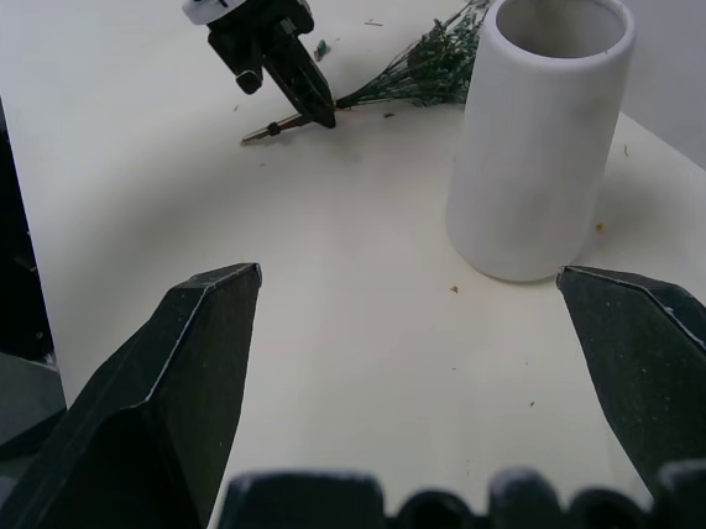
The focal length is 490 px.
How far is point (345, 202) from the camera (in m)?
0.328
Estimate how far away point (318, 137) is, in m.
0.364
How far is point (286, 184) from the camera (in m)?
0.340
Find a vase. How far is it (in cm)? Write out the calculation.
Position in the image: (557, 41)
Endpoints: (465, 114), (608, 147)
Size in the image = √((608 - 465)² + (147 - 114)²) = 147 px
Real size ≈ 7.1 cm
Depth = focal length · real size / size in the image = 490 · 7.1 / 147 = 23.7 cm
